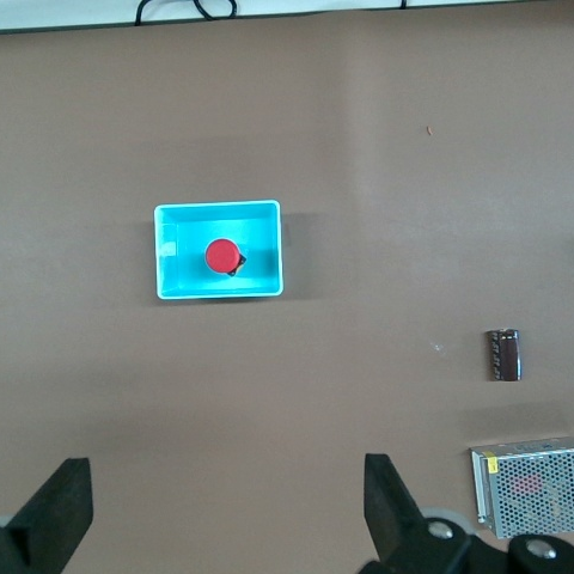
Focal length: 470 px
- Toward the box @ (x=266, y=215), how far does the button @ (x=221, y=254) need to go in each camera direction: left/right, up/down, forward/back? Give it in cm.
- 5 centimetres right, 5 centimetres up, 6 centimetres forward
- Does the button have a width larger than 8.2 centimetres?
- no
